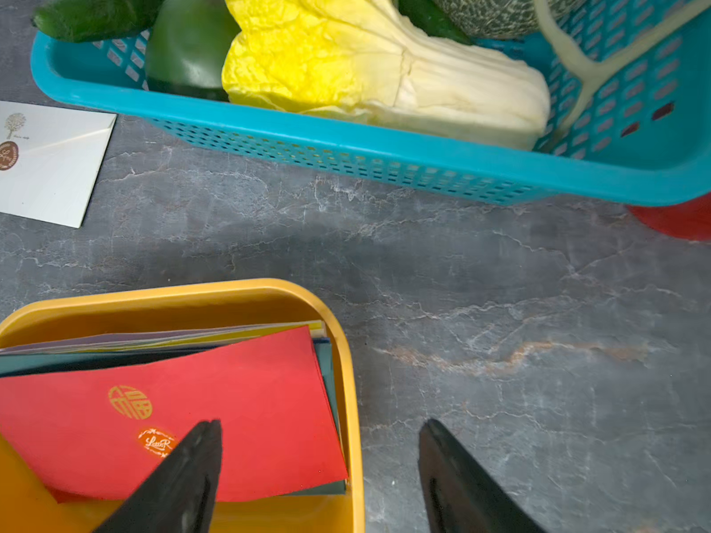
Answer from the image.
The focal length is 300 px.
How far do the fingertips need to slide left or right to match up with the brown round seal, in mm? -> Something like 323 mm to the left.
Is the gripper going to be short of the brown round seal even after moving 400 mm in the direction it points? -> no
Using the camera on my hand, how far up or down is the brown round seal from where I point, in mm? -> Go 45 mm up.
